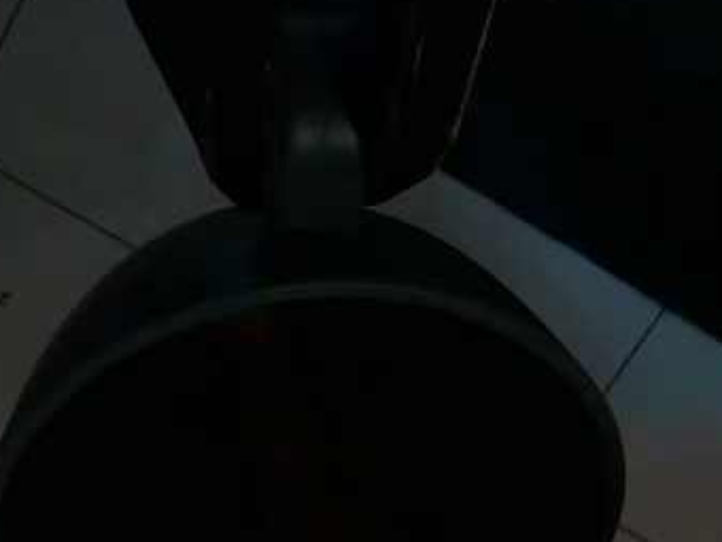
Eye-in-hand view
<question>Is pixel (5, 470) at less than 10 centimeters from the camera?</question>
<answer>yes</answer>
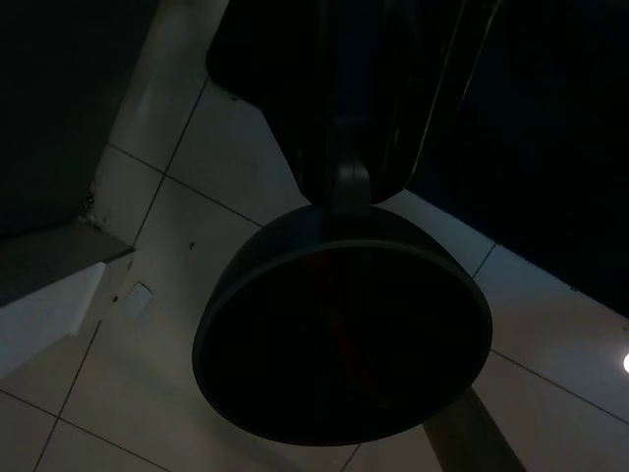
<question>Is pixel (307, 248) at less than 10 centimeters from the camera?</question>
<answer>yes</answer>
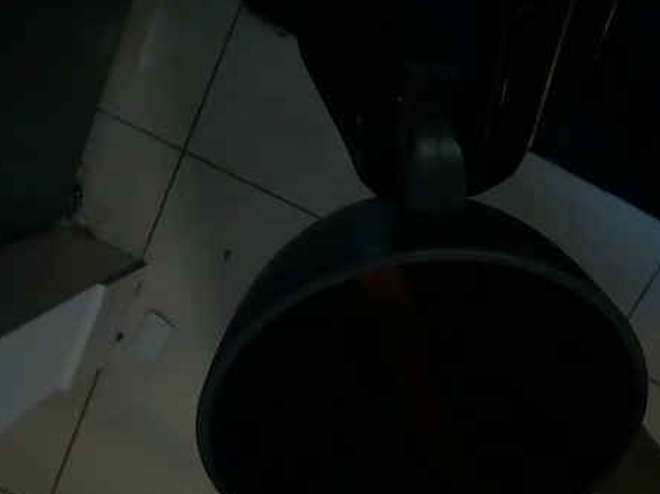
<question>Is pixel (549, 77) at less than 10 centimeters from the camera?</question>
<answer>yes</answer>
